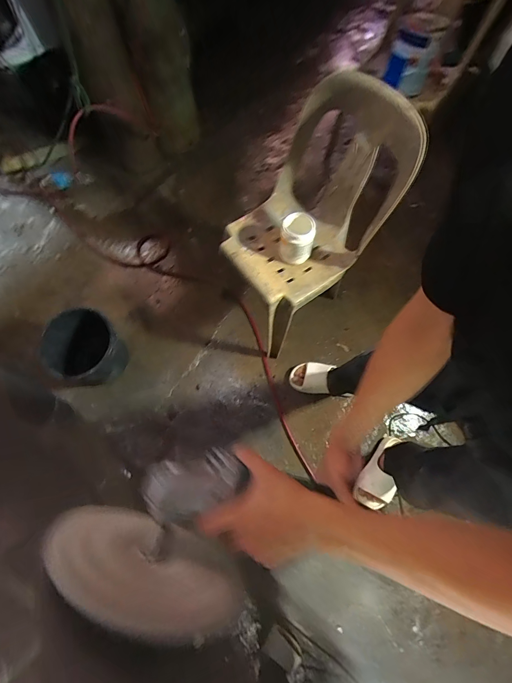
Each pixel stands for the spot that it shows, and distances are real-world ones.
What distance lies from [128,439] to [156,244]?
86.3 centimetres

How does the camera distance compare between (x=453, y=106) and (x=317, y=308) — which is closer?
(x=317, y=308)

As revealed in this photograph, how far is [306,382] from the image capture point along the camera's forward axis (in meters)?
1.265

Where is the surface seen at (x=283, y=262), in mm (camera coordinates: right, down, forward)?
(90, -261, 1072)

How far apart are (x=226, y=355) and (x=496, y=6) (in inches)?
67.24

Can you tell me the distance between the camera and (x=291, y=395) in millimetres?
1305

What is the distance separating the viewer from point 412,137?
767mm

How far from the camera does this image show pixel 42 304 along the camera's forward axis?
152.5 cm

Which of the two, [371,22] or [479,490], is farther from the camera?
[371,22]

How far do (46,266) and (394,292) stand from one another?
1631 millimetres

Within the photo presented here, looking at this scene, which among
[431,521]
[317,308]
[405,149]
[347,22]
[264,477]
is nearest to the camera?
[431,521]

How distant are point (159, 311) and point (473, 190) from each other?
5.221 feet

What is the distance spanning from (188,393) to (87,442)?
40.1 cm

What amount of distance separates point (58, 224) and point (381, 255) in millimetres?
1692

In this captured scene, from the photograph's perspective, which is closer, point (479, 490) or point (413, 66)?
point (479, 490)

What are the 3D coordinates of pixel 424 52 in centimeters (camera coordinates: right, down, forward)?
(61.4, -105.4, 117.6)

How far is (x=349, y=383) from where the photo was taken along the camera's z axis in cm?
101.4

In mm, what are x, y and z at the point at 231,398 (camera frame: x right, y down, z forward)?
(-100, 230, 1302)

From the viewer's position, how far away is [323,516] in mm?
335

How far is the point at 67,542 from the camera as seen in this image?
0.337 meters

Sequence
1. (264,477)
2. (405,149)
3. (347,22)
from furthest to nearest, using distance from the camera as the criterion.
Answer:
(347,22)
(405,149)
(264,477)

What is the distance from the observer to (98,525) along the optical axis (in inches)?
15.65

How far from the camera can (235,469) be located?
1.294 feet
